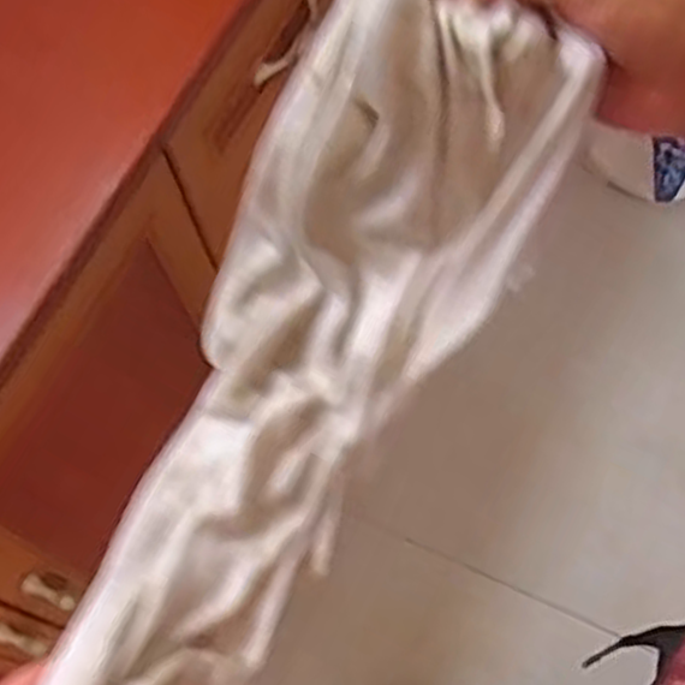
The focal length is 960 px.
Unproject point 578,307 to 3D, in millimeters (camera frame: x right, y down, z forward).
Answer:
(358, -53, 1442)

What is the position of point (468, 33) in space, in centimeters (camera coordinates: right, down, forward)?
(4.6, -11.2, 36.0)

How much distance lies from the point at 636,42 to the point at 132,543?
28.0 cm

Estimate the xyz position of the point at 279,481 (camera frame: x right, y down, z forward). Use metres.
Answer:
(-0.029, 0.065, 0.447)

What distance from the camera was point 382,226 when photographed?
421 millimetres

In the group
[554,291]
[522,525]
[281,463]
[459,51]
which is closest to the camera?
[459,51]

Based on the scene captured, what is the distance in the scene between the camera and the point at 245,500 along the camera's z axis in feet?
1.44

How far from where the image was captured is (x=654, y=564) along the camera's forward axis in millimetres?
1282

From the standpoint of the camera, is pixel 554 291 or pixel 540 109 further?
pixel 554 291

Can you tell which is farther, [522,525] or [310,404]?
[522,525]

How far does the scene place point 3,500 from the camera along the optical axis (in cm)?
76.7

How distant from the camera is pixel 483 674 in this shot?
4.072 feet

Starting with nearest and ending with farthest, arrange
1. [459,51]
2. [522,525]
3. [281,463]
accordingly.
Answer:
[459,51] → [281,463] → [522,525]

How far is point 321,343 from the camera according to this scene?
0.45m

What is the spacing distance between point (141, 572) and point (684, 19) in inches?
11.80

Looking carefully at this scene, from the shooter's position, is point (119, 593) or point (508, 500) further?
point (508, 500)

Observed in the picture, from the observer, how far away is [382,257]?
43.2 cm

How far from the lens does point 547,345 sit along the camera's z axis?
145.6 centimetres

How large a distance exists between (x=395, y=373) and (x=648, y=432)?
1.00m

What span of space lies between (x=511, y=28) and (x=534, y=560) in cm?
103.9

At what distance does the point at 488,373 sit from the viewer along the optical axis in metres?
1.37

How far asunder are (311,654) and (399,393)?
35.45 inches

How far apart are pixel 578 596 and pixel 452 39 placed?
1.05 meters
